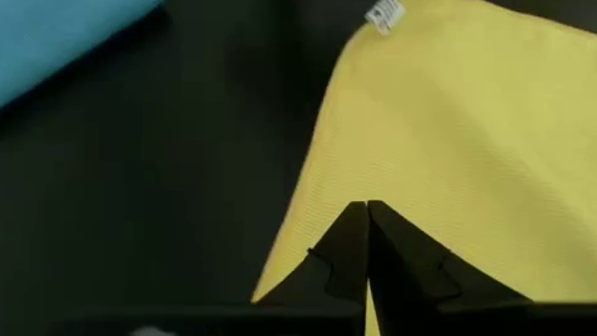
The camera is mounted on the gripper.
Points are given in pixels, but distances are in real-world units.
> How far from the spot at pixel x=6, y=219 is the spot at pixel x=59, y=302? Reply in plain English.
That's roughly 5.6 cm.
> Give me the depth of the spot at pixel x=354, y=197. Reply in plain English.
The spot at pixel x=354, y=197 sits about 20.3 cm away.
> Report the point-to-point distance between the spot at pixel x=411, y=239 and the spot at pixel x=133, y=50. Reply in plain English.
They're about 24.2 cm apart.
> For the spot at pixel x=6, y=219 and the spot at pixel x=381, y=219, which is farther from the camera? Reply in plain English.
The spot at pixel x=6, y=219 is farther.
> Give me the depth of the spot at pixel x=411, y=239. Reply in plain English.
7.9 cm from the camera.
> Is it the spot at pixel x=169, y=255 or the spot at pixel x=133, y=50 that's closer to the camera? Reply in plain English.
The spot at pixel x=169, y=255, it seems.
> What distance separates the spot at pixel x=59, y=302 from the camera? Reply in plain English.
Roughly 18.7 cm.
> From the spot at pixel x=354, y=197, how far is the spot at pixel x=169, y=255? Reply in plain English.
The distance is about 9.2 cm.
